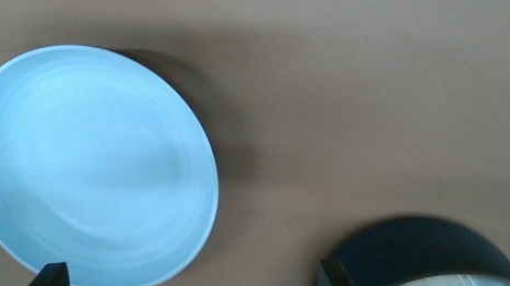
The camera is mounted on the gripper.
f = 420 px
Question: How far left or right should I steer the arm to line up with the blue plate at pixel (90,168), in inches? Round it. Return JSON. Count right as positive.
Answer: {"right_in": -4}

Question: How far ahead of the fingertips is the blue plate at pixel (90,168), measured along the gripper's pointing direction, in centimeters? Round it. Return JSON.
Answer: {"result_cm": 17}

